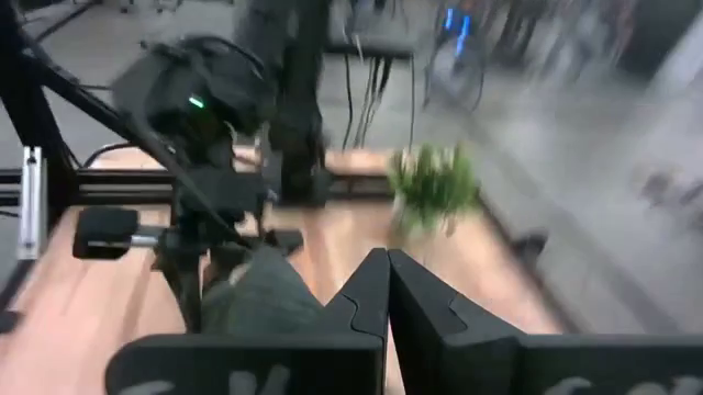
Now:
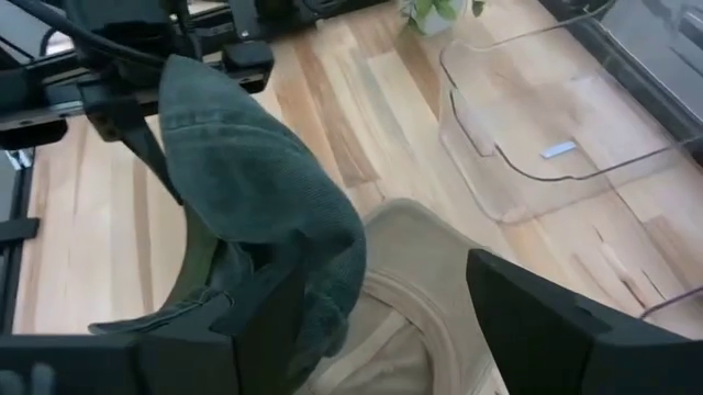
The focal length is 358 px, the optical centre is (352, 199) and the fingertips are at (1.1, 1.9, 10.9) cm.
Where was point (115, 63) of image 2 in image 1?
[200, 223]
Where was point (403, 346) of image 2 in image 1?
out of view
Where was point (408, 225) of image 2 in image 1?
out of view
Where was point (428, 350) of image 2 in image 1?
out of view
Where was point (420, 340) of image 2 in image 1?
out of view
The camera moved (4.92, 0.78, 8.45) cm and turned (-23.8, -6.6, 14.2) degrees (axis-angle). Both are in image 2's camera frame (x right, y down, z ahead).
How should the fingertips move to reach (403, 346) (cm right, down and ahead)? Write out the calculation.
In image 1: out of view, so can't triangulate
Depth by eye ≈ 31.9 cm
Right of the camera = (x - centre x) * depth / focal length = (403 - 352) * 31.9 / 358 = 4.5 cm
Down from the camera = (y - centre y) * depth / focal length = (346 - 199) * 31.9 / 358 = 13.1 cm
From the fingertips = (right, down, depth) - fingertips = (4.5, 13.1, 31.9) - (1.1, 1.9, 10.9) = (3.4, 11.2, 21.0) cm
Between the fingers? no
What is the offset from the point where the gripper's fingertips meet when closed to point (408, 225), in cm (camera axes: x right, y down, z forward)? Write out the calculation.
In image 1: out of view, so can't triangulate
Depth by eye ≈ 37.1 cm
Right of the camera = (x - centre x) * depth / focal length = (408 - 352) * 37.1 / 358 = 5.8 cm
Down from the camera = (y - centre y) * depth / focal length = (225 - 199) * 37.1 / 358 = 2.7 cm
From the fingertips = (right, down, depth) - fingertips = (5.8, 2.7, 37.1) - (1.1, 1.9, 10.9) = (4.7, 0.8, 26.2) cm
Between the fingers? no
